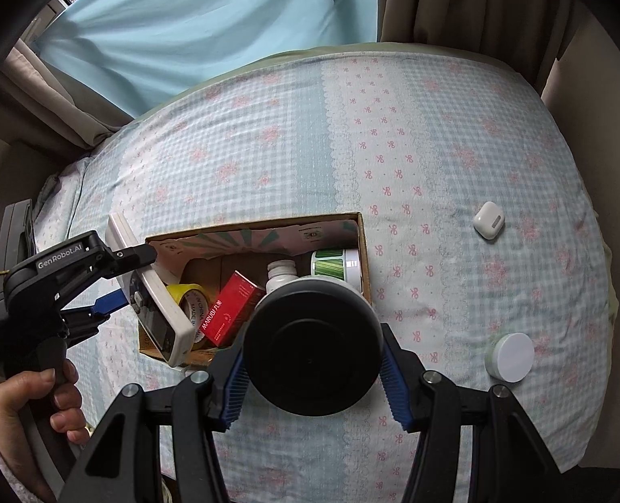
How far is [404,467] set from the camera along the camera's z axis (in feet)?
0.770

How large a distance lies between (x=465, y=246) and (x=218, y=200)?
403 millimetres

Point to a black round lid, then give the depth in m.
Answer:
[314,345], 0.076 m

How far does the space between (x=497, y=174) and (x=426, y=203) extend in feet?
0.509

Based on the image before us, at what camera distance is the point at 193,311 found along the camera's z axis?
32.3 centimetres

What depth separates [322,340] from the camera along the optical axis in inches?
2.98

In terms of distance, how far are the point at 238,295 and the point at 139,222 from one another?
341mm

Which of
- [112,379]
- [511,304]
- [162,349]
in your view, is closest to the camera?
[162,349]

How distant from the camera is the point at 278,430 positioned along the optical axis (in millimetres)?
291

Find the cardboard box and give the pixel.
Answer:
(360,243)

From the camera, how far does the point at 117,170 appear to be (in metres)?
0.541

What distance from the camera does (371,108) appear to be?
1.298ft

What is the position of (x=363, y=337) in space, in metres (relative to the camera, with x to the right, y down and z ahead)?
(0.017, 0.028, 0.076)

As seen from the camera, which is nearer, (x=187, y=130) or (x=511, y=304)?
(x=511, y=304)

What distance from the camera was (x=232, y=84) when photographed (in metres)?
0.499

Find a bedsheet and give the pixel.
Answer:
[455,152]

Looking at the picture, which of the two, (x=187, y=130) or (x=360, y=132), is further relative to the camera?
(x=187, y=130)

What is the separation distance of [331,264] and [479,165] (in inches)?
11.99

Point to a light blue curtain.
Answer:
[185, 43]

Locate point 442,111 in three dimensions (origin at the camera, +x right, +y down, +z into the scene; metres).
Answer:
(0.243, -0.266, 0.365)

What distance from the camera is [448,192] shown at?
32.7 centimetres
